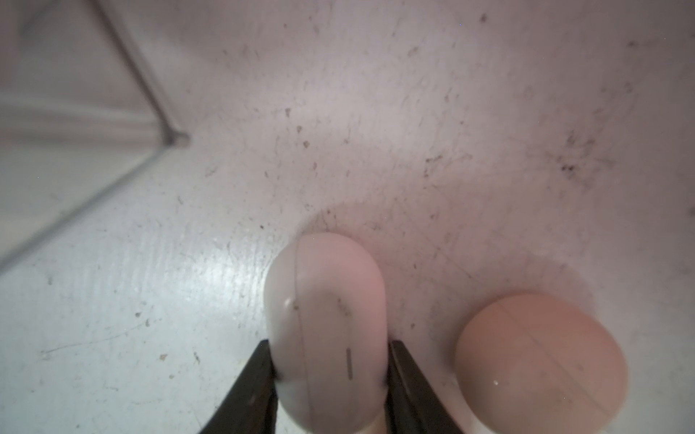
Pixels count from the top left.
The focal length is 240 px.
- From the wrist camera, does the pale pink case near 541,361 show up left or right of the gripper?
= right
